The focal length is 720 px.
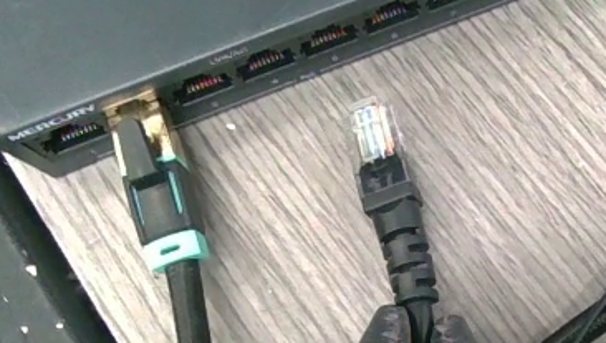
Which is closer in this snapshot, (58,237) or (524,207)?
(524,207)

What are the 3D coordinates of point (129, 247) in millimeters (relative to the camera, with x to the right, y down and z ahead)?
(-37, 17, 168)

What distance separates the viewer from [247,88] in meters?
0.16

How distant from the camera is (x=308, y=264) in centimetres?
15.8

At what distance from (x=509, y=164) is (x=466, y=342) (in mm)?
53

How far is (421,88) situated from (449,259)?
0.133 feet

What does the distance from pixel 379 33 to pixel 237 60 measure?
3.2cm

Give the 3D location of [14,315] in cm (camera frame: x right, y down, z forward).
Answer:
(-6.2, 3.2, 16.8)

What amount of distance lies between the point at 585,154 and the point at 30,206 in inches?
5.00

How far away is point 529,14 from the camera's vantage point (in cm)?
16.6

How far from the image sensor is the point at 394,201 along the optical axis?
145 mm

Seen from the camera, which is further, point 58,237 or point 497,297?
point 58,237

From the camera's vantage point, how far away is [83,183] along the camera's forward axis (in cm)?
17.5

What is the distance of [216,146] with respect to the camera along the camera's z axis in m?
0.17

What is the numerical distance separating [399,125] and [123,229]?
66mm

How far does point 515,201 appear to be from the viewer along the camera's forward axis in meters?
0.15

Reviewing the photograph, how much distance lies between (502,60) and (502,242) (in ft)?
0.14

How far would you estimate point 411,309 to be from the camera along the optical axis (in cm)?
13.8

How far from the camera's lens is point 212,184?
168 millimetres

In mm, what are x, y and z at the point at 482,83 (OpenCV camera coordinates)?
(41, -20, 162)
